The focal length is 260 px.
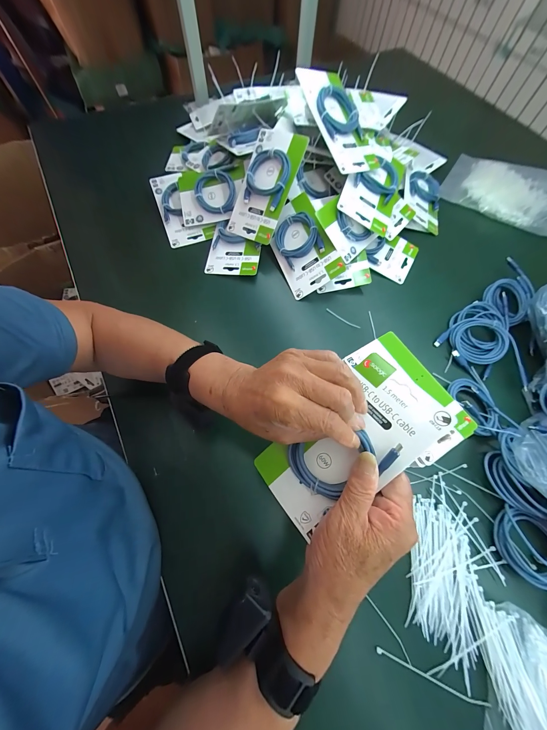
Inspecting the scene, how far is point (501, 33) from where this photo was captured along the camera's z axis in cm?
103.6

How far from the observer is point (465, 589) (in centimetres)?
29.8

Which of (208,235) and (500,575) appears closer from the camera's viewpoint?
(500,575)

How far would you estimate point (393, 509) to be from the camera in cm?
21.3

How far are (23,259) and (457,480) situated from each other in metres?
1.142

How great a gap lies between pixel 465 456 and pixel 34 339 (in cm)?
54.9

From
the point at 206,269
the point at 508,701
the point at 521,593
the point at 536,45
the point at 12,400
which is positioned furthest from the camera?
the point at 536,45

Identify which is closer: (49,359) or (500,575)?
(49,359)

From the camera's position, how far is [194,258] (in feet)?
1.626

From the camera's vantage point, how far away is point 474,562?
312 millimetres

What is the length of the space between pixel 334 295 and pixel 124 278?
41.9 centimetres

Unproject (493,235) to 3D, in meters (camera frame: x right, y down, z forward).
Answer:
(0.458, -0.270, 0.534)

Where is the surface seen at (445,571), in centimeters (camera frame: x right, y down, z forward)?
(20.4, 24.4, 30.3)

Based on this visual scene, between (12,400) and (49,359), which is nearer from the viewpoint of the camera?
(12,400)

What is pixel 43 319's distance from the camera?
0.269 meters

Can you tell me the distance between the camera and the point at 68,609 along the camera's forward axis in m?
0.174

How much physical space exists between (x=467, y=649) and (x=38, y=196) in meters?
1.623

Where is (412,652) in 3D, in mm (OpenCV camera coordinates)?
(152, 315, 280)

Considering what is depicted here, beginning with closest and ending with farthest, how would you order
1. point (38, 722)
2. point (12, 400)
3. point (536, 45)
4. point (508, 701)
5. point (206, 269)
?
point (38, 722), point (12, 400), point (508, 701), point (206, 269), point (536, 45)

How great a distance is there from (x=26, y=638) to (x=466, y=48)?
7.028 ft

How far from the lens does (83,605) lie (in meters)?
0.185

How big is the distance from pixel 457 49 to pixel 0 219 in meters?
2.106

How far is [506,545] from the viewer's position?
316 millimetres
